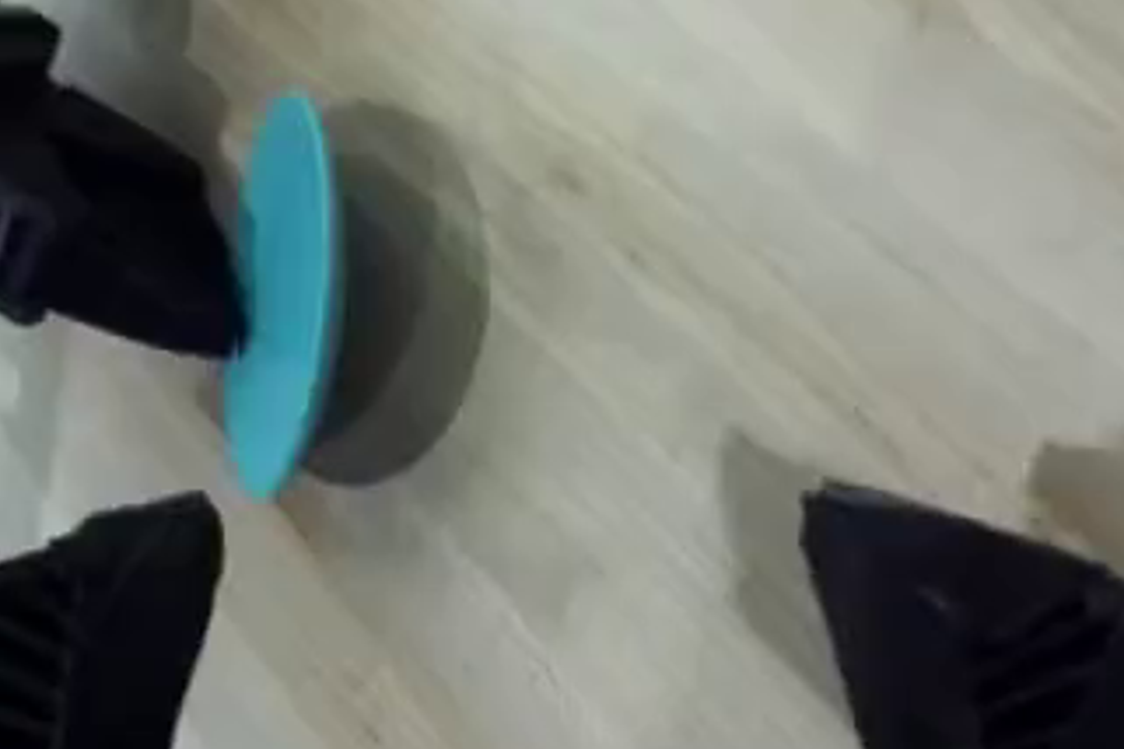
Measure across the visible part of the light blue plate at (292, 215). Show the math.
Physical size ~ 10.8 cm
Edge pixels: (269, 499), (307, 95)
Size in pixels = sqrt((307 - 269)**2 + (499 - 95)**2) = 406 px
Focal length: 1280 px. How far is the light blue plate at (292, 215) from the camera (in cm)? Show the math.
Distance from the camera = focal length * physical size / size in pixels = 1280 * 10.8 / 406 = 34.0 cm
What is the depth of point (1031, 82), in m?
0.255
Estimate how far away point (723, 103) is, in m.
0.300
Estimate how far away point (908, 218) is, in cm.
27.2
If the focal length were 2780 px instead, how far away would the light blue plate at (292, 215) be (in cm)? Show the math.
Distance from the camera = focal length * physical size / size in pixels = 2780 * 10.8 / 406 = 74.0 cm
